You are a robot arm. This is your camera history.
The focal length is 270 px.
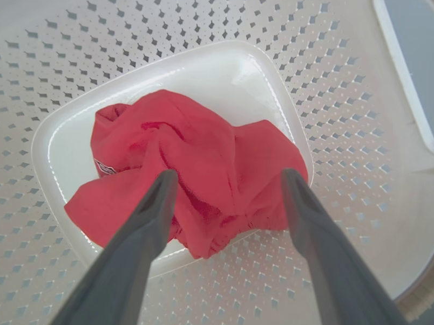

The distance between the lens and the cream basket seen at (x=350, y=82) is 7.8 in.
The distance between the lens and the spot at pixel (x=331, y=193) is 9.9 in.
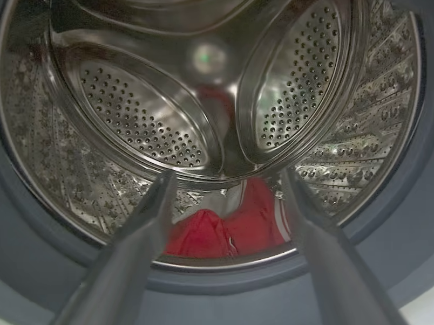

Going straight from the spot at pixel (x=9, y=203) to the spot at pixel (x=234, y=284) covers 8.1 in.
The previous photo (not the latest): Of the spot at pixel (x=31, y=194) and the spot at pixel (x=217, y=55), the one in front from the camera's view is the spot at pixel (x=31, y=194).
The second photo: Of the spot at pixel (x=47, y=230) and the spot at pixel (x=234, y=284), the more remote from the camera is the spot at pixel (x=234, y=284).
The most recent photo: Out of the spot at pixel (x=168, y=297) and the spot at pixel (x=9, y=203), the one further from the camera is the spot at pixel (x=168, y=297).
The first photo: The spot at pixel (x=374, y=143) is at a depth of 7.7 in.
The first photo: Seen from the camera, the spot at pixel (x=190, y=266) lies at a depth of 10.4 in.
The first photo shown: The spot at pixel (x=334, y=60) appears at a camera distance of 8.0 in.
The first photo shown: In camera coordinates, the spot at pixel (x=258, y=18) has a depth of 8.4 in.
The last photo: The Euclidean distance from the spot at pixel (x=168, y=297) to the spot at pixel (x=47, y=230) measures 4.7 in.
